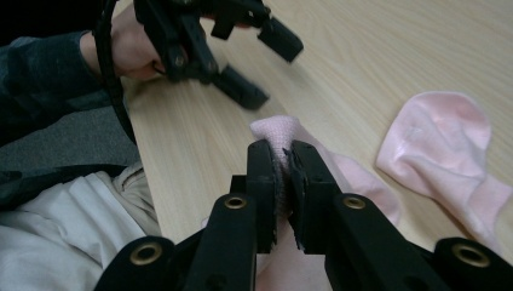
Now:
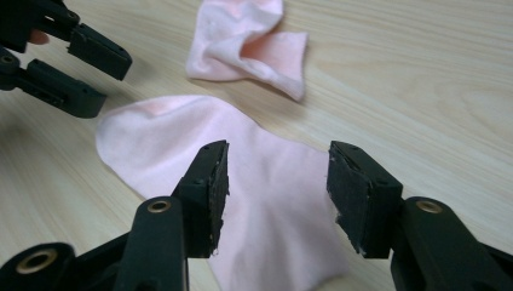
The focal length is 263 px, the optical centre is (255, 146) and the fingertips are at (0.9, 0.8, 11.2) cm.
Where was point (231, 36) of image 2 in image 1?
[443, 162]
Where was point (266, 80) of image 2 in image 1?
[465, 222]
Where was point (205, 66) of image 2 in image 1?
[400, 169]
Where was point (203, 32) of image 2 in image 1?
[402, 129]
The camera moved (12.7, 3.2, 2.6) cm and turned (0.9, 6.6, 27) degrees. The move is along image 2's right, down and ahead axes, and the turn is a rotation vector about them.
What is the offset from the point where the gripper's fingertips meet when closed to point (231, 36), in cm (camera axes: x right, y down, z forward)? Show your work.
In image 1: (443, 162)
Lens distortion: small
Corrected for the turn = (443, 162) rotated by (-0.9, -6.6, -27) degrees = (390, 90)
Parallax in x = 390 - 231 = 159 px
Pixels from centre = 390 - 255 = 135 px
Depth = (focal length · move right - pixels from centre · move ahead) / parallax = (263 · 12.7 - 135 · 2.6) / 159 = (3340.1 - 351) / 159 = 2989.1 / 159 = 18.8 cm
Right of the camera = (x - centre x) · depth / focal length = (231 - 255) · 18.8 / 263 = -1.7 cm
Down from the camera = (y - centre y) · depth / focal length = (36 - 146) · 18.8 / 263 = -7.9 cm
Offset = (right, down, depth) - fingertips = (-1.7, -7.9, 18.8) - (0.9, 0.8, 11.2) = (-2.6, -8.7, 7.6) cm
Between the fingers? no
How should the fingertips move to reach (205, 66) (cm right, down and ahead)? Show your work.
In image 1: (400, 169)
Lens distortion: small
Corrected for the turn = (400, 169) rotated by (-0.9, -6.6, -27) degrees = (360, 114)
Parallax in x = 360 - 205 = 155 px
Pixels from centre = 360 - 255 = 105 px
Depth = (focal length · move right - pixels from centre · move ahead) / parallax = (263 · 12.7 - 105 · 2.6) / 155 = (3340.1 - 273) / 155 = 3067.1 / 155 = 19.8 cm
Right of the camera = (x - centre x) · depth / focal length = (205 - 255) · 19.8 / 263 = -3.8 cm
Down from the camera = (y - centre y) · depth / focal length = (66 - 146) · 19.8 / 263 = -6.0 cm
Offset = (right, down, depth) - fingertips = (-3.8, -6.0, 19.8) - (0.9, 0.8, 11.2) = (-4.7, -6.8, 8.6) cm
Between the fingers? no
